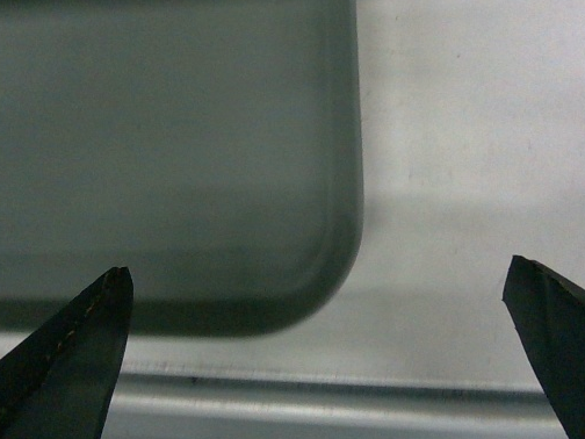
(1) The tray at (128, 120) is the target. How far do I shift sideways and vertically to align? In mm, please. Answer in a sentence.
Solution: Centering the claw on the tray at (128, 120) means moving it 62 mm to the left and 5 mm up.
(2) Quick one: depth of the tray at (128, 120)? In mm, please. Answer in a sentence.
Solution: Seen from the camera, the tray at (128, 120) lies at a depth of 163 mm.
